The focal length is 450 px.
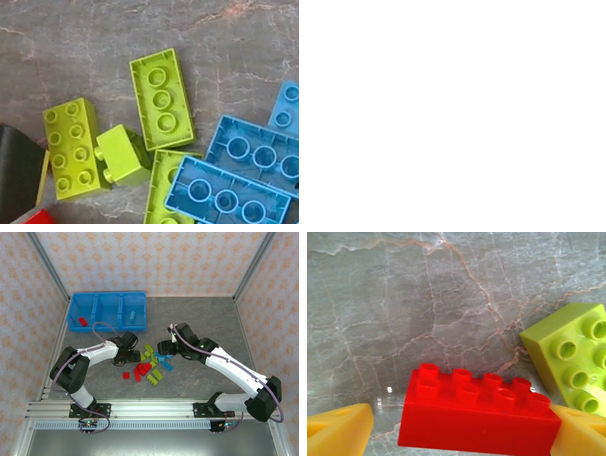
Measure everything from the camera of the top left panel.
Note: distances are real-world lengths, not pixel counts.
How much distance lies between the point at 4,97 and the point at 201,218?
0.19 metres

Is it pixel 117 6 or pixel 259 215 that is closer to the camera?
pixel 259 215

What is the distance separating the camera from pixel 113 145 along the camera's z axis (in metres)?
0.28

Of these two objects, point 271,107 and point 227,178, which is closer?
point 227,178

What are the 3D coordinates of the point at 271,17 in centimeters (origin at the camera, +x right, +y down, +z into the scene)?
(8.0, -6.1, 30.0)

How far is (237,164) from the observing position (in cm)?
26.5

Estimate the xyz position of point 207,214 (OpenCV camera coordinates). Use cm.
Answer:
(3.3, 5.8, 25.0)

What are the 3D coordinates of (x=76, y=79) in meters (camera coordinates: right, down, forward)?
(-0.054, -0.023, 0.333)

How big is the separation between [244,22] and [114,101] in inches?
4.06

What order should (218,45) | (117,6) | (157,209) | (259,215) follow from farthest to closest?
1. (117,6)
2. (218,45)
3. (157,209)
4. (259,215)

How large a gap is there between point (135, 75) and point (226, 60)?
61 mm

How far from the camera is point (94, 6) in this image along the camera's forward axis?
0.35 m

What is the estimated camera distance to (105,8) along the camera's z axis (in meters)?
0.34

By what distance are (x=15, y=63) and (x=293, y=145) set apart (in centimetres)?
21.9

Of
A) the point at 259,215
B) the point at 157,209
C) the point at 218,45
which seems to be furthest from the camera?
the point at 218,45

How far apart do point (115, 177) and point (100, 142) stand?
24 mm

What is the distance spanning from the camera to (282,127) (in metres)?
0.26

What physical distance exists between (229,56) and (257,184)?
94 mm

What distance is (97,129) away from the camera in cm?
31.0

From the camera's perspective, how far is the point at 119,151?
27.3cm

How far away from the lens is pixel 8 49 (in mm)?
361

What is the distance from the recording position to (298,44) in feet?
0.95

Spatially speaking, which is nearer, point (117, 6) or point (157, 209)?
point (157, 209)
